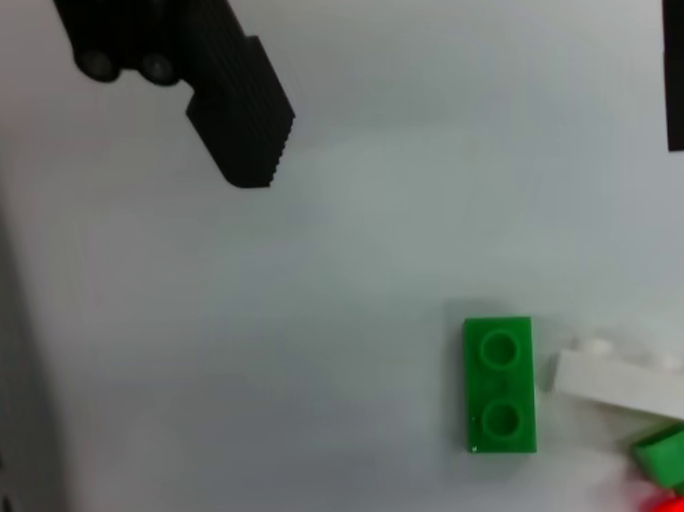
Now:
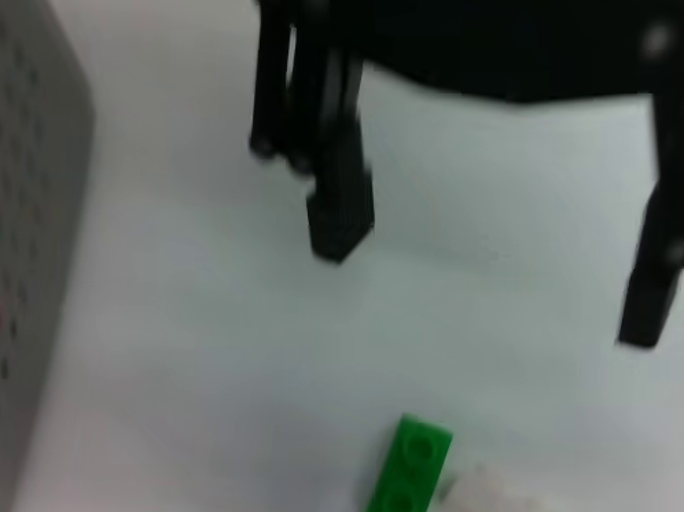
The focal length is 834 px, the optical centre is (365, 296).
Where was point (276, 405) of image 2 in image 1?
[320, 363]
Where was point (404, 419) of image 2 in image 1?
[467, 326]
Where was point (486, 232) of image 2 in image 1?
[475, 69]
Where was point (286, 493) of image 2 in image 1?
[371, 454]
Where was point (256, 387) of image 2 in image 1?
[289, 353]
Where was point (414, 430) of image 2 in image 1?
[485, 333]
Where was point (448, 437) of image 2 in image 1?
[526, 323]
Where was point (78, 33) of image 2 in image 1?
out of view
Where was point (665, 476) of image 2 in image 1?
out of view
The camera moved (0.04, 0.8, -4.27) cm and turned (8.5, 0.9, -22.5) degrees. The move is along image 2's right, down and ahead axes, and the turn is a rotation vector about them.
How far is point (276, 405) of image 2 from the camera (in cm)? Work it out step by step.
Same point in image 1: (320, 363)
Lens distortion: small
Without the rotation = (320, 363) rotated by (-8.5, -0.9, 22.5) degrees = (259, 461)
Shift in y = 461 - 405 = 56 px
Pixels from centre = 461 - 296 = 165 px
Depth = (focal length × move down - pixels from centre × move ahead) / shift = (834 × 0.8 - 165 × (-4.27)) / 56 = (667.2 - (-704.55)) / 56 = 1371.75 / 56 = 24.5 cm
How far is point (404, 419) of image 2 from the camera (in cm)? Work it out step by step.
Same point in image 1: (467, 326)
Lens distortion: small
Without the rotation = (467, 326) rotated by (-8.5, -0.9, 22.5) degrees = (412, 483)
Shift in y = 483 - 419 = 64 px
Pixels from centre = 483 - 296 = 187 px
Depth = (focal length × move down - pixels from centre × move ahead) / shift = (834 × 0.8 - 187 × (-4.27)) / 64 = (667.2 - (-798.49)) / 64 = 1465.69 / 64 = 22.9 cm
